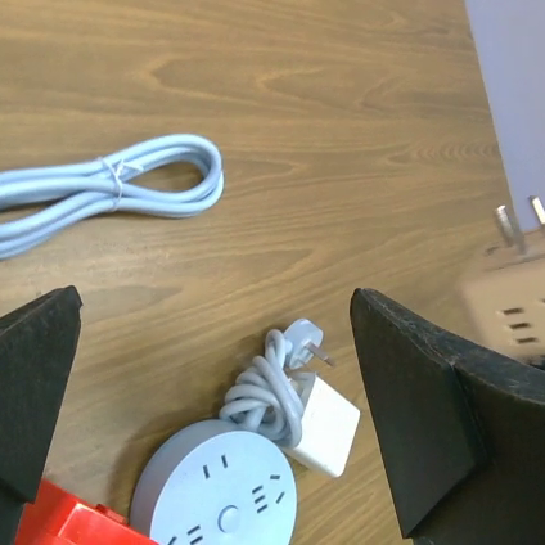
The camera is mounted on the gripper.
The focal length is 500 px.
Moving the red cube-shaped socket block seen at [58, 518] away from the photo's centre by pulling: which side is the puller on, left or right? Left.
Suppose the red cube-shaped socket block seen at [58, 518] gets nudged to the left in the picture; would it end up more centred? No.
